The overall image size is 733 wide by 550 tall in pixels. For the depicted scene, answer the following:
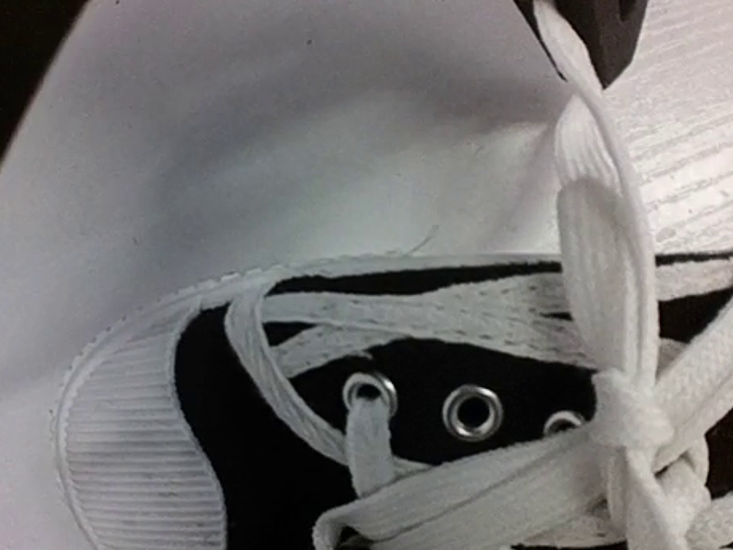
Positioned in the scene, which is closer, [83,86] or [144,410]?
[144,410]

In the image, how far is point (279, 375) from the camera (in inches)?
3.29

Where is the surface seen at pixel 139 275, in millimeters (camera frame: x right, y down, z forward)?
(-64, 0, 144)

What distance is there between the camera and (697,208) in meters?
0.11

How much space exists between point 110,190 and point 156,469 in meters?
0.09

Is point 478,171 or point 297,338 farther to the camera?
point 478,171

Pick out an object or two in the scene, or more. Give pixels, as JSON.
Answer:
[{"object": "lace", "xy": [477, 495]}]

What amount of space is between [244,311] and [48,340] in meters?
0.10

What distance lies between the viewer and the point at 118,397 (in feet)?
0.32

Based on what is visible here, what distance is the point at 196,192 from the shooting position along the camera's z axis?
0.14 meters

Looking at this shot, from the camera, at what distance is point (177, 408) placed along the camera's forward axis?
0.306ft

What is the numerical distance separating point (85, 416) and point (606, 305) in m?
0.10

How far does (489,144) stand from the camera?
0.12 meters

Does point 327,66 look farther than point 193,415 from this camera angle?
Yes

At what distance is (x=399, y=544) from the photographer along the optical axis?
0.255 feet

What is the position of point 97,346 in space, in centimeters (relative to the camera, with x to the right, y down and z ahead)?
(-5.6, 1.5, 10.3)

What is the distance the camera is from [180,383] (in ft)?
0.31

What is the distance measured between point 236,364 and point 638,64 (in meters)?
0.12
